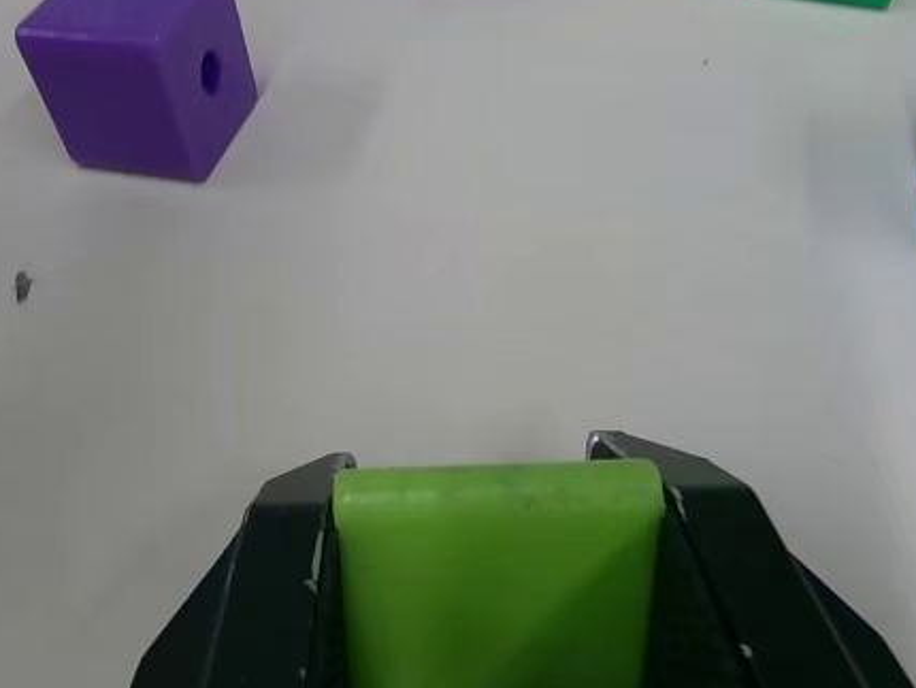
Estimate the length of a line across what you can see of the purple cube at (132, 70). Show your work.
True size ≈ 3.9 cm
Opposite edges: (30, 70), (250, 70)
Size in the image = 250 − 30 = 220 px
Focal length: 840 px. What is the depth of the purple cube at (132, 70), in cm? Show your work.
Distance from the camera = focal length × true size ÷ size in the image = 840 × 3.9 ÷ 220 = 14.9 cm
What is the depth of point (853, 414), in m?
0.113
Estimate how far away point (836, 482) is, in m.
0.107
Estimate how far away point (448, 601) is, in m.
0.076
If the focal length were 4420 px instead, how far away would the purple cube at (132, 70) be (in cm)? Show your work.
Distance from the camera = focal length × true size ÷ size in the image = 4420 × 3.9 ÷ 220 = 78.4 cm
